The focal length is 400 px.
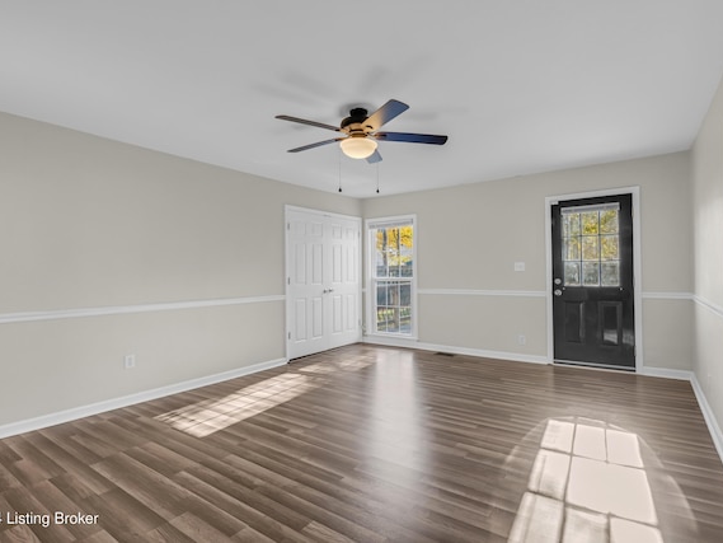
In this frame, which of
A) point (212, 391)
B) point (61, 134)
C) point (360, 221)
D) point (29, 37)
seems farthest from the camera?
point (360, 221)

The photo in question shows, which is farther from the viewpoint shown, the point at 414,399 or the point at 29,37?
the point at 414,399

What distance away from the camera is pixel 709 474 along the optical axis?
7.84 feet

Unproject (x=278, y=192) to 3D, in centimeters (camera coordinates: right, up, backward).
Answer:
(-112, 107, -546)

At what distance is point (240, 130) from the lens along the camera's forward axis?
3592mm

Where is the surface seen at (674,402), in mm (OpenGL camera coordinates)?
(2842, -1190, -3665)

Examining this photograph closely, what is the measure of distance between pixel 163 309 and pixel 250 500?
8.44 feet

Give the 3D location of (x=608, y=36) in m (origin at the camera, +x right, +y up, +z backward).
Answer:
(1.35, 1.29, -2.21)

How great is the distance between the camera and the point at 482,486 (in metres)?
2.30

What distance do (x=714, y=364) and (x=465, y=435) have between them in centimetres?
196

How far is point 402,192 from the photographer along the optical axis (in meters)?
6.40

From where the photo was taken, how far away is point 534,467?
2.52 meters

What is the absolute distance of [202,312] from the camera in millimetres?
4530

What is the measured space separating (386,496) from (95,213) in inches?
135

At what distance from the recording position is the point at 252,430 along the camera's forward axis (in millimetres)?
3152

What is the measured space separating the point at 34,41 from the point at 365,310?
543 cm

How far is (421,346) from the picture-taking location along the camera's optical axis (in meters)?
6.27

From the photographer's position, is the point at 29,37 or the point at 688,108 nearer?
the point at 29,37

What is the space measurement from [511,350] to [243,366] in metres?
3.52

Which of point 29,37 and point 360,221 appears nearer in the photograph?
point 29,37

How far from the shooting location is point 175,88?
2.81 m

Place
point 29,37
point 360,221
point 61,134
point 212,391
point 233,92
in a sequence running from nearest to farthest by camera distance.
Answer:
point 29,37, point 233,92, point 61,134, point 212,391, point 360,221

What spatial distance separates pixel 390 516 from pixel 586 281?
4097mm
